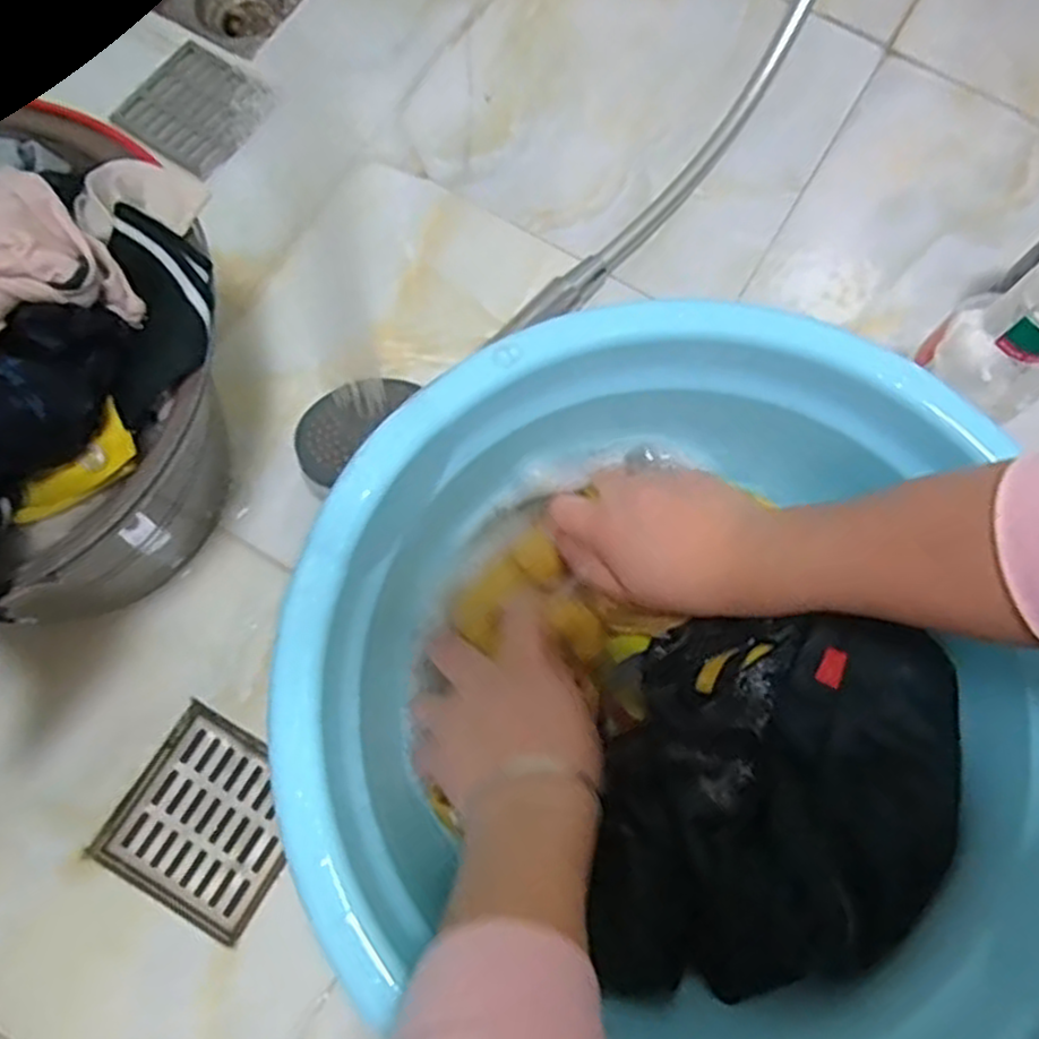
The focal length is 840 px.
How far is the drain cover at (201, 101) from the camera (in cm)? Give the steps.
Edge pixels: (151, 74), (245, 141)
Physical size ≈ 9.2 cm
Apparent size = √((245 - 151)² + (141 - 74)²) = 115 px
Distance = focal length × physical size / apparent size = 840 × 9.2 / 115 = 67.2 cm
